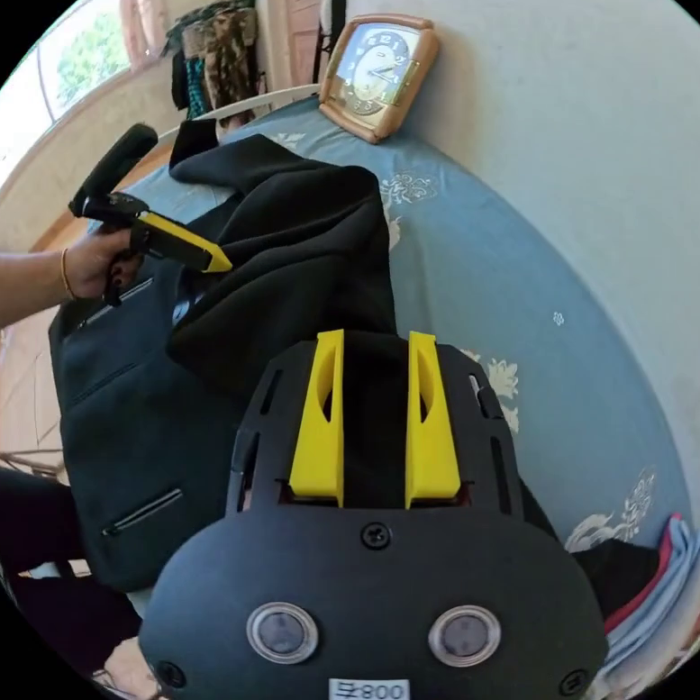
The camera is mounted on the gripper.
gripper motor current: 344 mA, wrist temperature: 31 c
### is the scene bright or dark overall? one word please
bright

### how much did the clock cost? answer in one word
unknown

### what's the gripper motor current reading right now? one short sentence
the gripper motor current is 344 mA.

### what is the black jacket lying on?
a blue patterned cloth

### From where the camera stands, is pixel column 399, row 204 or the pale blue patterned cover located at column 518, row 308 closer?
The pale blue patterned cover located at column 518, row 308, it seems.

